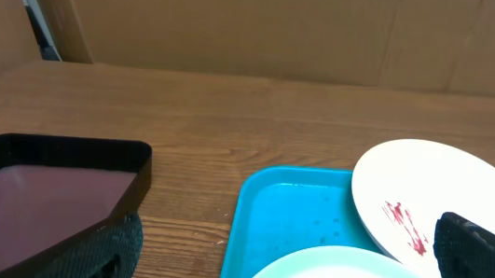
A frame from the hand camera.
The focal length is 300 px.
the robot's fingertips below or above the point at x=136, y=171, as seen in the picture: Below
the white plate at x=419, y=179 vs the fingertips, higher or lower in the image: Higher
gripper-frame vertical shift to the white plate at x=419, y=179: Down: 14.6 cm
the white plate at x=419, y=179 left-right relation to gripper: Right
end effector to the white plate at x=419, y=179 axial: 21.3 cm
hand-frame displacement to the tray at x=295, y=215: Right: 0.7 cm / down: 15.2 cm / forward: 16.4 cm
